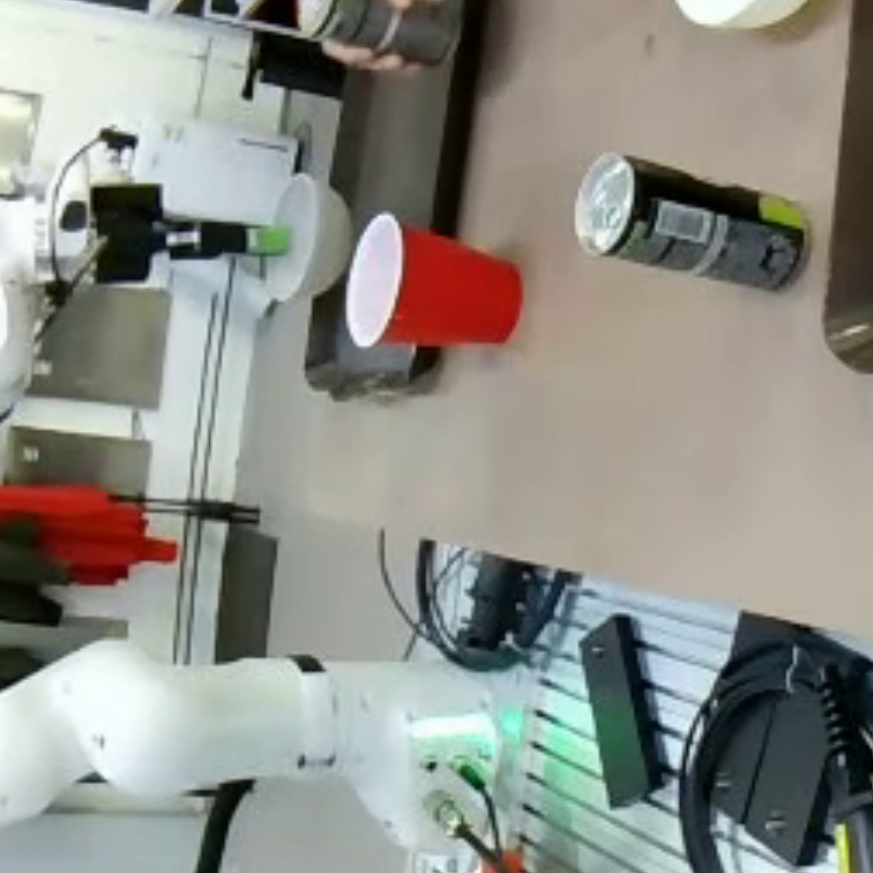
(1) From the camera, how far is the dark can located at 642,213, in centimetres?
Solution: ~58.7 centimetres
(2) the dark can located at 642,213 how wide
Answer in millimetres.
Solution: ~48 millimetres
